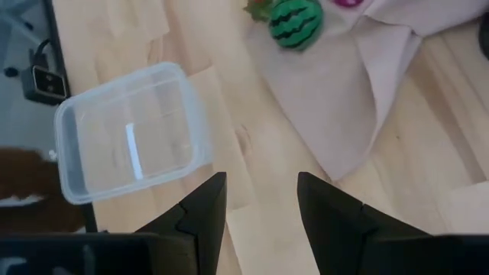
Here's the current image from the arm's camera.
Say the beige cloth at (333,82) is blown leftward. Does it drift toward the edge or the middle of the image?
The middle.
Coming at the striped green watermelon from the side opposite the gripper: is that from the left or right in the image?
Right.
